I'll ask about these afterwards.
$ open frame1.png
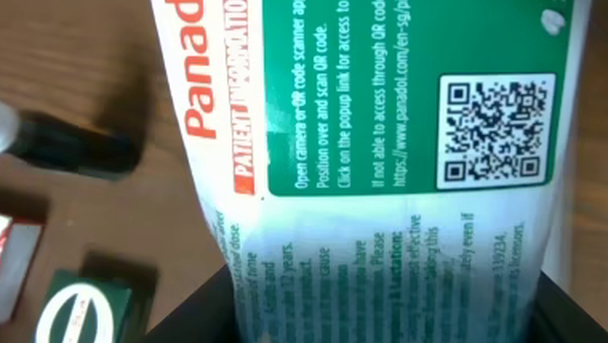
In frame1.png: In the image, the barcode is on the right.
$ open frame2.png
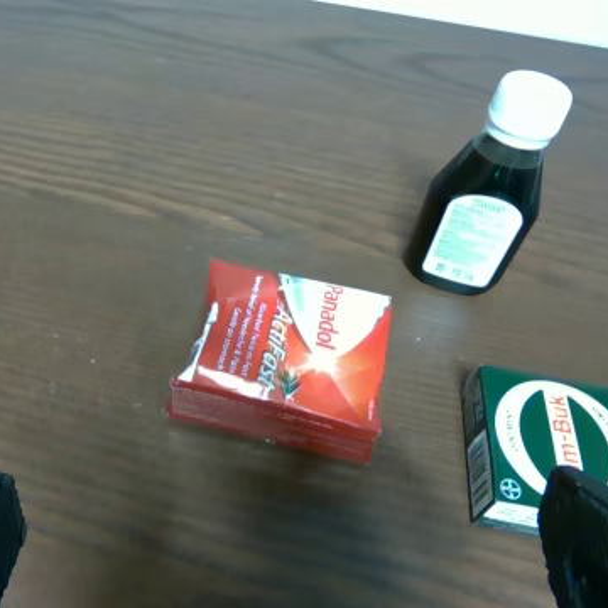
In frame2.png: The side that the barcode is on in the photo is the right.
